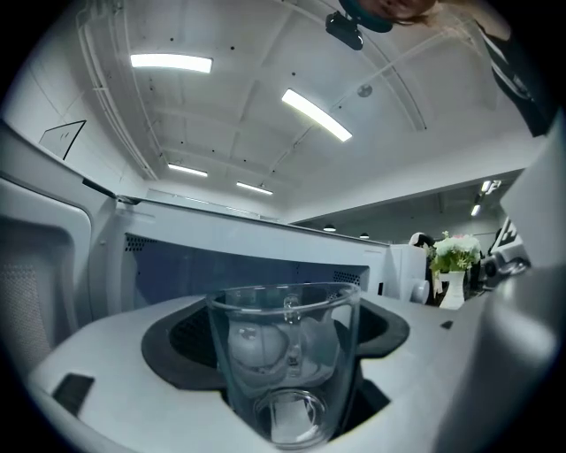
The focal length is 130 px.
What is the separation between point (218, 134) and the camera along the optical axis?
10.238 feet

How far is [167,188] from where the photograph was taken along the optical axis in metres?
4.007

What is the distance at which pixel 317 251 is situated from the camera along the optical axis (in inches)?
5.35

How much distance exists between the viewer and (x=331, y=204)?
145.66 inches

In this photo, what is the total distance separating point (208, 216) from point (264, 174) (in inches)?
200.32

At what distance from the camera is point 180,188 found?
4.237 metres

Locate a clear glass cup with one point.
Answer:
(285, 363)

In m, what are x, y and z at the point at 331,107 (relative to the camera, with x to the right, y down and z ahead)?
(0.970, -2.328, 2.003)

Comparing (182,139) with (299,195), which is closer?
(182,139)

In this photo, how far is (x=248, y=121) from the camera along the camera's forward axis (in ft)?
8.922

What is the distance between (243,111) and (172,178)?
3748mm

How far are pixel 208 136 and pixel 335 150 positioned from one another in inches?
144.89

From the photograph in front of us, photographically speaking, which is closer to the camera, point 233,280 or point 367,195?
point 233,280

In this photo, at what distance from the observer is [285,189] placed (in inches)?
227.93

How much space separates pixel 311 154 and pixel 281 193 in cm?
261.9

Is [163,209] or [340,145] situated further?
[340,145]

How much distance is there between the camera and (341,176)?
3.433 metres

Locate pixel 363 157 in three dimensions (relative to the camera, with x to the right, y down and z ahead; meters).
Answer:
(2.058, -1.718, 2.812)
